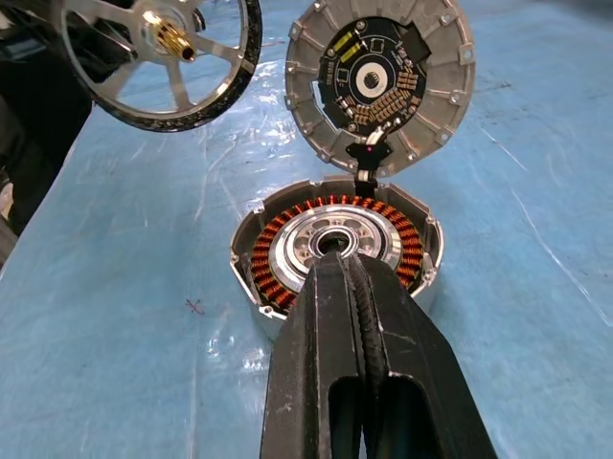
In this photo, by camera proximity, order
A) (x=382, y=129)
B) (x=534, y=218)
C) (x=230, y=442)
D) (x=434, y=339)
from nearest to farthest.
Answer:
(x=434, y=339) < (x=230, y=442) < (x=382, y=129) < (x=534, y=218)

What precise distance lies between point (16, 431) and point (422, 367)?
0.190 m

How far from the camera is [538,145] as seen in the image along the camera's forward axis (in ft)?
0.872

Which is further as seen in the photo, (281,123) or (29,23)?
(281,123)

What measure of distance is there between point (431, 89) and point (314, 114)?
0.204 feet

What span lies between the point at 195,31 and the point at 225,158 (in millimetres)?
144

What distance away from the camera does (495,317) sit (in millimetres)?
174

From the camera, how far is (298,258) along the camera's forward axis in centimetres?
15.9

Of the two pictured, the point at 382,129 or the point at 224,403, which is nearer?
the point at 224,403

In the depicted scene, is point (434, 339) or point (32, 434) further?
point (32, 434)

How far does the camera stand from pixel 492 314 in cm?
17.5

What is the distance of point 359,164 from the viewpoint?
0.661 feet

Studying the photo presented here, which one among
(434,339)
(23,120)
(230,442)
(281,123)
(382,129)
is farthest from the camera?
(23,120)

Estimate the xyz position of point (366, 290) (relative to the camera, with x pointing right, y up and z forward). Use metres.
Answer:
(0.013, -0.012, 0.078)

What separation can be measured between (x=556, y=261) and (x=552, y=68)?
0.833ft

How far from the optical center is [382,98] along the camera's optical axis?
0.620 ft

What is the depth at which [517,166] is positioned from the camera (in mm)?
252

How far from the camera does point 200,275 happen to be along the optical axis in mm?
217

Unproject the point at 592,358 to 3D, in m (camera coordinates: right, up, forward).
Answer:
(0.120, -0.052, 0.155)

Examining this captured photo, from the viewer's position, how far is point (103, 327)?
20.0cm

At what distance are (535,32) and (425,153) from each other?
0.362 metres

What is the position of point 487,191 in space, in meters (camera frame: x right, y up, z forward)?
(0.118, 0.025, 0.238)

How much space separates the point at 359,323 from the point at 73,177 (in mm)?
326
